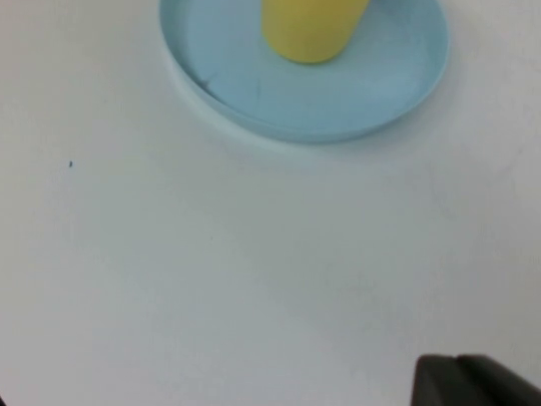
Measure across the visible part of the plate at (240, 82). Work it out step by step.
Physical size ≈ 16.4 cm
Edge pixels: (177, 63), (445, 63)
Apparent size = 445 − 177 = 268 px
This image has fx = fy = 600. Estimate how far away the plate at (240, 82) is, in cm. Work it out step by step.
Distance = focal length × physical size ÷ apparent size = 600 × 16.4 ÷ 268 = 36.7 cm
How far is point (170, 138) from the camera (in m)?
0.352
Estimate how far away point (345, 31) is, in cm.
36.1
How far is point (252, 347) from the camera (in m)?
0.299
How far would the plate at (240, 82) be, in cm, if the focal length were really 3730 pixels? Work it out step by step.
Distance = focal length × physical size ÷ apparent size = 3730 × 16.4 ÷ 268 = 228.3 cm
